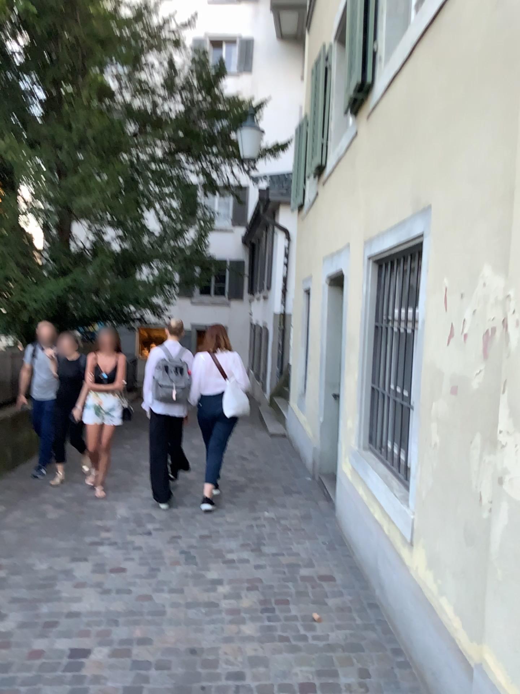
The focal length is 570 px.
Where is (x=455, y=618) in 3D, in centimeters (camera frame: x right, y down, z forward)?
(73, 104, 214)

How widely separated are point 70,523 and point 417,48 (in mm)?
3985

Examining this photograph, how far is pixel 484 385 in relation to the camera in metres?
2.02

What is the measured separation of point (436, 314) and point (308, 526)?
7.93 ft

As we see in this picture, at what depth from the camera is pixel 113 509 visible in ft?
15.8

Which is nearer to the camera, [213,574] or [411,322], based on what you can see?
[411,322]

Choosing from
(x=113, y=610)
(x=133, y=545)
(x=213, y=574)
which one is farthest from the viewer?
(x=133, y=545)

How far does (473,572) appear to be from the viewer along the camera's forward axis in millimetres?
1991

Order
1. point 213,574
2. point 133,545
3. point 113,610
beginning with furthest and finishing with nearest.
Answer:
point 133,545 > point 213,574 > point 113,610

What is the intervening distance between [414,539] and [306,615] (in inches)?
30.0

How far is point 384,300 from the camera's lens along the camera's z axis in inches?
148

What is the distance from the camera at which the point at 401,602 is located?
277 cm

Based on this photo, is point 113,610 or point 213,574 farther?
point 213,574

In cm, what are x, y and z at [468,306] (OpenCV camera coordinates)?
(81, -13, 221)

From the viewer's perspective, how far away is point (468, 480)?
212cm

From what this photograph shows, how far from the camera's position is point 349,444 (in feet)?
14.3

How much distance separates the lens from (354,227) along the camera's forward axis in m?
4.43

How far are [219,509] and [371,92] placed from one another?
339cm

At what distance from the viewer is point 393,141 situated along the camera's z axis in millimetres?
3369

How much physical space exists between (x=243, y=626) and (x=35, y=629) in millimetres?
1040

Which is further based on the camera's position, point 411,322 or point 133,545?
point 133,545

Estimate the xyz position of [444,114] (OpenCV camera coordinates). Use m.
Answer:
(0.81, -0.99, 2.51)

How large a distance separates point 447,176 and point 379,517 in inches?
76.6
